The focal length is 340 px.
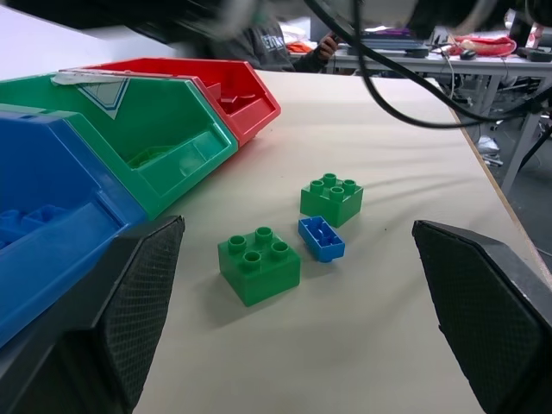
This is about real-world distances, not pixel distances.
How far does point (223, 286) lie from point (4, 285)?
9.3 centimetres

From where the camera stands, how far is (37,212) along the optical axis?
6.89 inches

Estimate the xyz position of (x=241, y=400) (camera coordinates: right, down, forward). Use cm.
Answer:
(-1.2, 7.0, 12.2)

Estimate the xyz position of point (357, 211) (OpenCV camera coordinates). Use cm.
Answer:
(6.0, 0.2, 24.4)

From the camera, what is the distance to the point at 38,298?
125 mm

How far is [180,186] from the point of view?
216mm

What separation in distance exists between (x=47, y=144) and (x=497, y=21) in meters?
0.284

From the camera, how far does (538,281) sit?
65 mm

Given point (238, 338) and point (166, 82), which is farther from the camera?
point (166, 82)

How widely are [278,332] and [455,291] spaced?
9.2cm

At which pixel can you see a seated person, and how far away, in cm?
[280, 47], 127.4 cm

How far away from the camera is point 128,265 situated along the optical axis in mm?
67

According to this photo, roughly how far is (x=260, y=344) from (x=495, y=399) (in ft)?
0.323

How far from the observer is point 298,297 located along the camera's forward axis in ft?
0.565

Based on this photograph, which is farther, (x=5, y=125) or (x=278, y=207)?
(x=278, y=207)

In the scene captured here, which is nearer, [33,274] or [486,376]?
[486,376]

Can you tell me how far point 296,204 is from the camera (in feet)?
0.845

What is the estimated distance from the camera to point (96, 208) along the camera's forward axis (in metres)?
0.160
